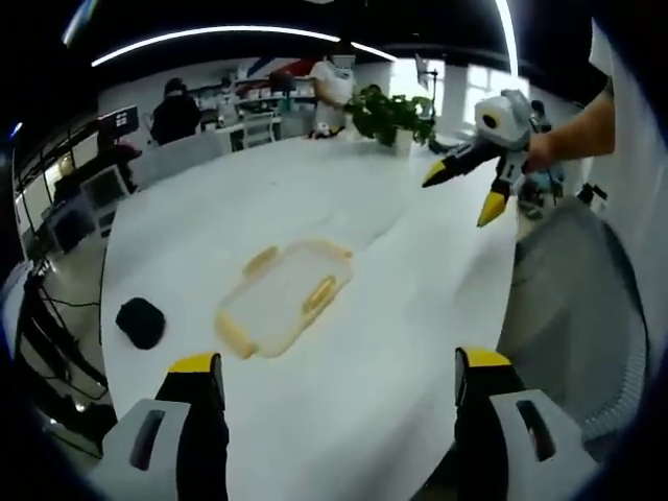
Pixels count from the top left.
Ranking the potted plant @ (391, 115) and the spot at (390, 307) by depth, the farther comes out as the potted plant @ (391, 115).
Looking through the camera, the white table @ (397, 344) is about 21.6 cm away.
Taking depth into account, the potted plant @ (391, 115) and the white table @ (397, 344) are 81.5 cm apart.
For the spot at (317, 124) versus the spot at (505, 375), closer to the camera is the spot at (505, 375).
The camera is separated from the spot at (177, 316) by 22.6 cm.
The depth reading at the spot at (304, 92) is 399.1 cm.
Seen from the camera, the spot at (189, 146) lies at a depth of 79.5 cm.
